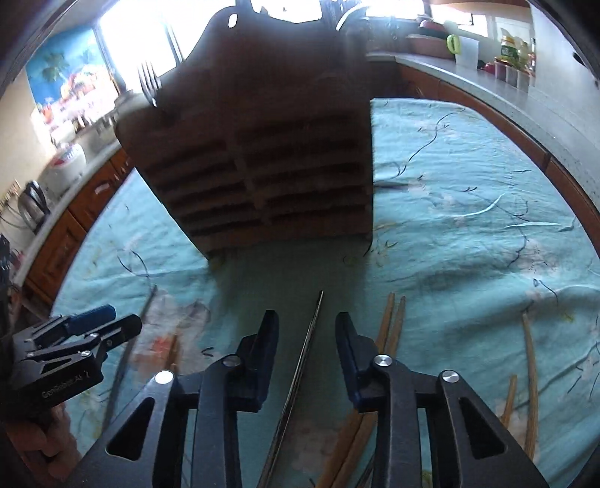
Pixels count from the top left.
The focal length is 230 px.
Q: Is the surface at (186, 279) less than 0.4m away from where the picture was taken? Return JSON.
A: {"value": true}
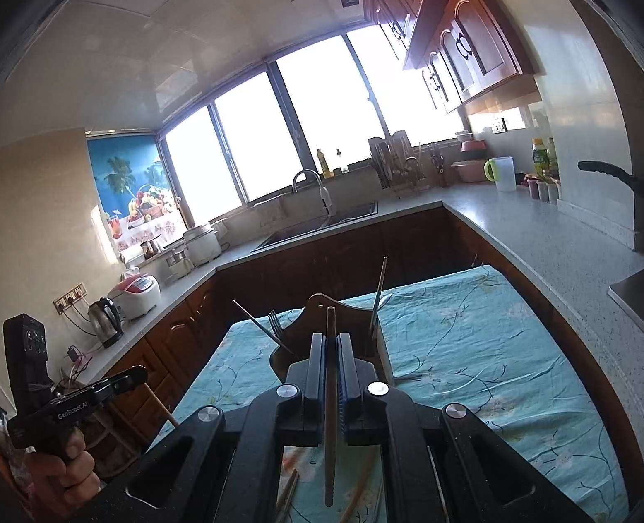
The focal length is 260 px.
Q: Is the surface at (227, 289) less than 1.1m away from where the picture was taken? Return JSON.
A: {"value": false}
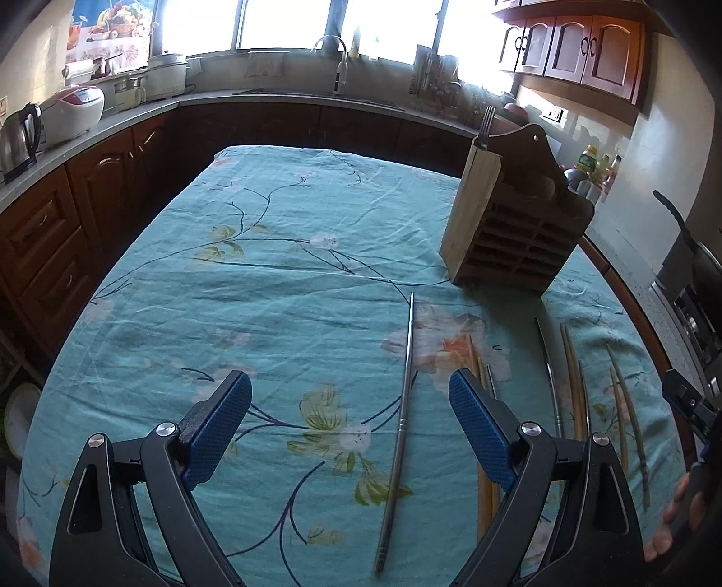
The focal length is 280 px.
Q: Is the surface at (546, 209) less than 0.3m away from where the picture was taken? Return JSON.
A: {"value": true}
